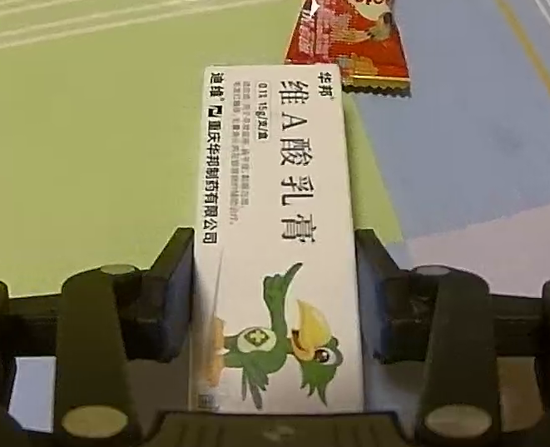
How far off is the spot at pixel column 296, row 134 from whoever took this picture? about 16.0 centimeters
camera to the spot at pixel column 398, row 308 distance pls about 10.6 centimeters
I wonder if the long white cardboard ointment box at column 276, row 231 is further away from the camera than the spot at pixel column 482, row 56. nope
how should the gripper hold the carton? gently by its long sides, without crushing it
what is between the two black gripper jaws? a white box with a cartoon bird on it is between the jaws.
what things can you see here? a white medicine box, a shiny red packet, a colourful surface, a black gripper
